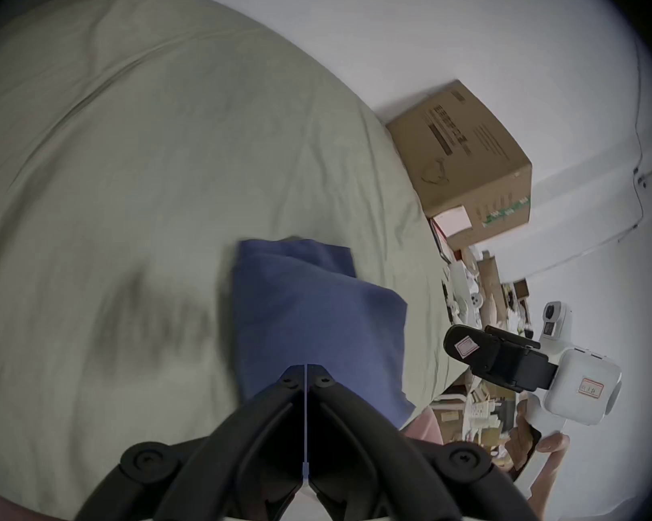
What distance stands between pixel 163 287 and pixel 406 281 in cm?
40.7

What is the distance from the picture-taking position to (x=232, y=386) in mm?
134

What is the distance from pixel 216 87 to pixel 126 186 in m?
0.21

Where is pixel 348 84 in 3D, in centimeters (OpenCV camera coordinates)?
(12.5, -82.3, 86.7)

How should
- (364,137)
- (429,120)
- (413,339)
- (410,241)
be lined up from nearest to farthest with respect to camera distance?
(413,339)
(410,241)
(364,137)
(429,120)

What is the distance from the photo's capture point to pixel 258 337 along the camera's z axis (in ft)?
0.48

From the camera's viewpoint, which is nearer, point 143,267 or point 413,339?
point 143,267

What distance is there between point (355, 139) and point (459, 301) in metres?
0.69

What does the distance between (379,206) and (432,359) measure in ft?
1.13

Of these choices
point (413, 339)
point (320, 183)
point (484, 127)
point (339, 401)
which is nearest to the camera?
point (339, 401)

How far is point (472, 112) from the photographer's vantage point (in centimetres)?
75.4

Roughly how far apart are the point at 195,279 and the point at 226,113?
0.697 feet

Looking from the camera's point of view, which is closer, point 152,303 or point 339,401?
point 339,401

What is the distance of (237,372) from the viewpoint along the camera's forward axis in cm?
14.1

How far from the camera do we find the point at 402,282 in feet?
1.35

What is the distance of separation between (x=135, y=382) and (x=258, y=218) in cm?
17.0

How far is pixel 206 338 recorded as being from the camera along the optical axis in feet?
0.44

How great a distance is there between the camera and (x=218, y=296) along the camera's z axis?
153mm

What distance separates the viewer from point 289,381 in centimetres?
8.7

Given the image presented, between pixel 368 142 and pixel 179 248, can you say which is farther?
pixel 368 142

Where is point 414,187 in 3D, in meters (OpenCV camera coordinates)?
(0.381, -0.315, 0.910)

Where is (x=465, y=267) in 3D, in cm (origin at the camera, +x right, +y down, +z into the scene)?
(61.5, 2.5, 89.4)

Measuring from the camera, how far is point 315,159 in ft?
1.09
